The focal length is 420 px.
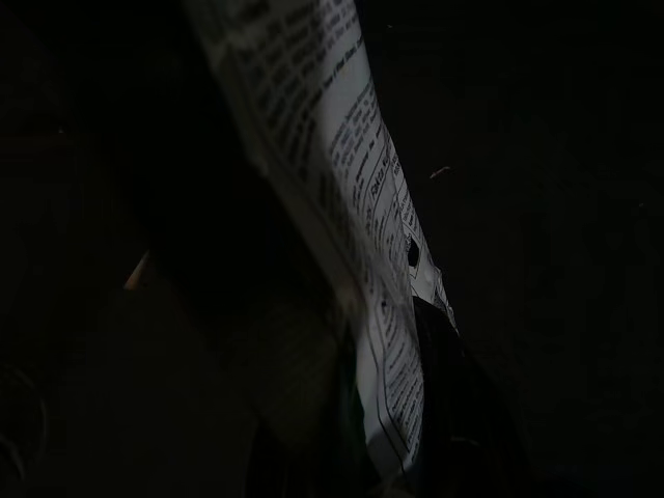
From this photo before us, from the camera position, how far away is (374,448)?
0.062 meters

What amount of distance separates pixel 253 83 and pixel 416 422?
0.056 metres

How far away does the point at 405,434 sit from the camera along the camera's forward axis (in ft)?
0.216

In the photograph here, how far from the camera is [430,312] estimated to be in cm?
8.4

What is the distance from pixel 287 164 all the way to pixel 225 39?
0.051ft

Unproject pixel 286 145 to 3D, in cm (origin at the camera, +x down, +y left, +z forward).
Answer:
(-1.3, 0.6, 5.3)

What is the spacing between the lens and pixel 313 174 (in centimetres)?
5.8

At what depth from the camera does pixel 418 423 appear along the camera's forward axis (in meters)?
0.069

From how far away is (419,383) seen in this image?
70mm

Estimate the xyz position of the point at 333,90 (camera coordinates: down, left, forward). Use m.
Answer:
(-0.023, 0.000, 0.062)

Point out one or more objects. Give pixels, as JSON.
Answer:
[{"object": "white packet", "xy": [363, 239]}]

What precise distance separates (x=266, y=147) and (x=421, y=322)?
4.8cm

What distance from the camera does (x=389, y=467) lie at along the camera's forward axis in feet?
0.208

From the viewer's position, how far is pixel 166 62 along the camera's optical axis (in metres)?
0.045
